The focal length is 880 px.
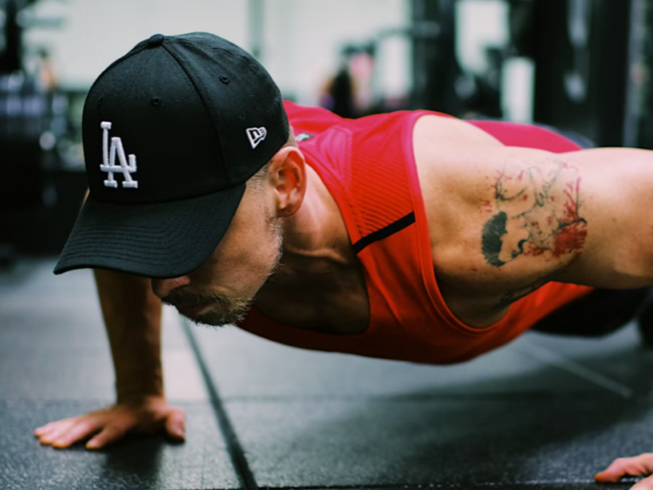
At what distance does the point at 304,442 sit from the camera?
1.36 meters

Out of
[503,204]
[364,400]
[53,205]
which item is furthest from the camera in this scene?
[53,205]

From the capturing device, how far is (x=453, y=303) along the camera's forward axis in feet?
3.61

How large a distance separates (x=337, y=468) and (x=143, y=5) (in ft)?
22.1

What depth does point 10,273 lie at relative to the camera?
3.83m

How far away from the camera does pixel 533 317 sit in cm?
132

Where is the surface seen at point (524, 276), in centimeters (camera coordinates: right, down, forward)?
(25, 4, 108)

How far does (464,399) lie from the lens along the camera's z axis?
1684 millimetres

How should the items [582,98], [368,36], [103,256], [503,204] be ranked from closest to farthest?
[103,256]
[503,204]
[582,98]
[368,36]

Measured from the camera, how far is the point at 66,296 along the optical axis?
315 cm

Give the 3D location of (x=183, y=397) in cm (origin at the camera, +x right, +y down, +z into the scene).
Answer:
(-27, 29, 166)

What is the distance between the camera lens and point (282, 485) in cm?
115

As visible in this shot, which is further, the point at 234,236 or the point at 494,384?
the point at 494,384

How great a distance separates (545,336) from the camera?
2.49m

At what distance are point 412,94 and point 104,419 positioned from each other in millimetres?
4655

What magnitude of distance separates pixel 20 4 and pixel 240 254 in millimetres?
3638

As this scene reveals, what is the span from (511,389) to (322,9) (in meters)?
6.53

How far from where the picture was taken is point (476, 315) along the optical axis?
3.74ft

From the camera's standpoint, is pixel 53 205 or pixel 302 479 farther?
pixel 53 205

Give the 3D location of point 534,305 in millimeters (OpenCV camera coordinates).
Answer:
(309, 90, 1284)

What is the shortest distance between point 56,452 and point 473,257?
0.68 m

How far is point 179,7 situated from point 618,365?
6.19 meters
